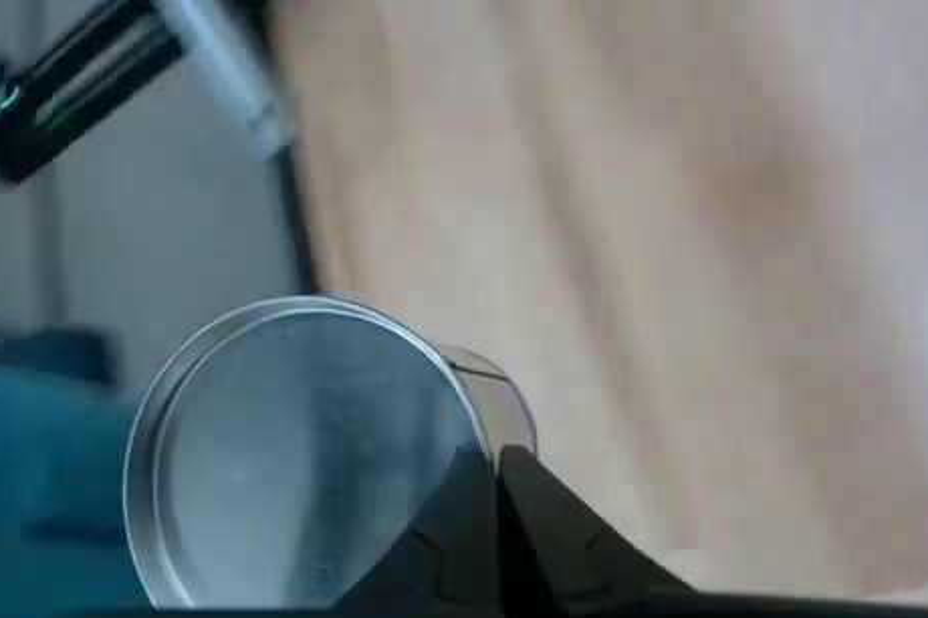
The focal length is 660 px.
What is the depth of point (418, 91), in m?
0.337
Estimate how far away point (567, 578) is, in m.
0.065
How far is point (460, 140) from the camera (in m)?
0.321
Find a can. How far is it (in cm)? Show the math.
Pixel: (311, 415)
Edge pixels: (136, 565), (429, 343)
Apparent span = √((429 − 136)² + (565 − 343)²) = 368 px
True span ≈ 6.8 cm
Distance from the camera = focal length × true span / apparent span = 660 × 6.8 / 368 = 12.2 cm
